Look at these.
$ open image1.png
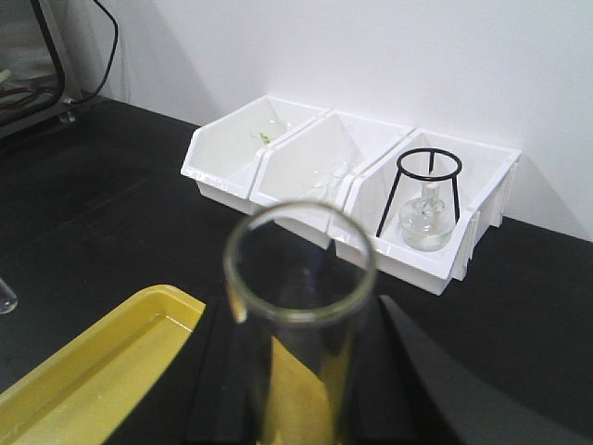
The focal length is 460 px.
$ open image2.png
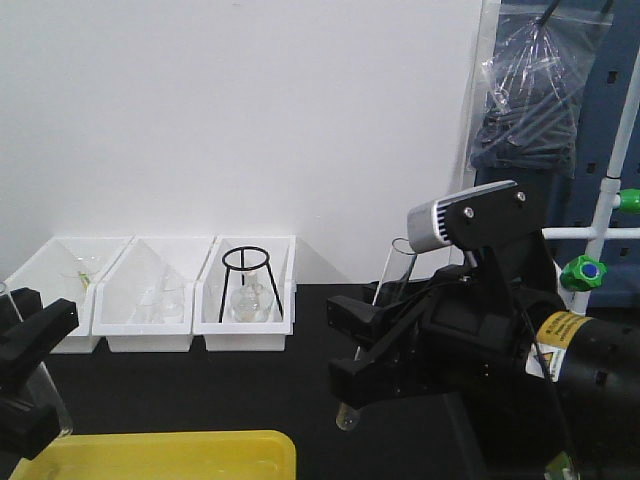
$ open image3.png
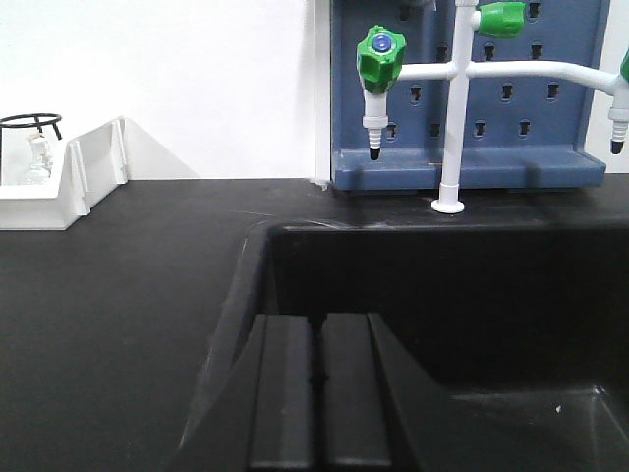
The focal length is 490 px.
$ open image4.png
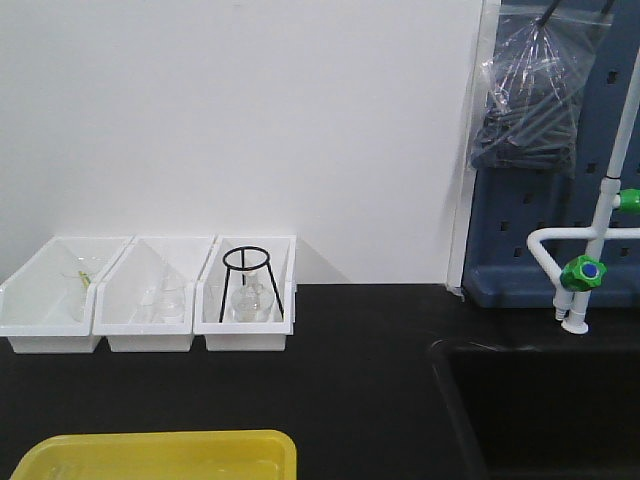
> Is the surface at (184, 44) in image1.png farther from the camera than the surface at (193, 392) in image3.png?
Yes.
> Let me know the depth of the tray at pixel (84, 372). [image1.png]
52.6 centimeters.
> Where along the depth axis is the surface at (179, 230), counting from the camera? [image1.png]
74.8 centimeters.
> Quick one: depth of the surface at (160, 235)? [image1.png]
73.7 centimeters.
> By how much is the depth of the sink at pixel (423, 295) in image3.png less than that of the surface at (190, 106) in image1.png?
40.7 centimeters.
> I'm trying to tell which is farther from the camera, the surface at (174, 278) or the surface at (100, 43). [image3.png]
The surface at (100, 43).
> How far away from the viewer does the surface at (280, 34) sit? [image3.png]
74.4 centimeters.
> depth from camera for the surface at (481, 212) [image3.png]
66.9 centimeters.
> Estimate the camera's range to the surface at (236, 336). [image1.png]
9.7 centimeters.
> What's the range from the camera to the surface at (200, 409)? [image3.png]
33.8 centimeters.
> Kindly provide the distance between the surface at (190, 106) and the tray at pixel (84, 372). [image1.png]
68.5 centimeters.
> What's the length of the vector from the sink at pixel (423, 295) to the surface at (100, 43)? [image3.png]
60.6 centimeters.
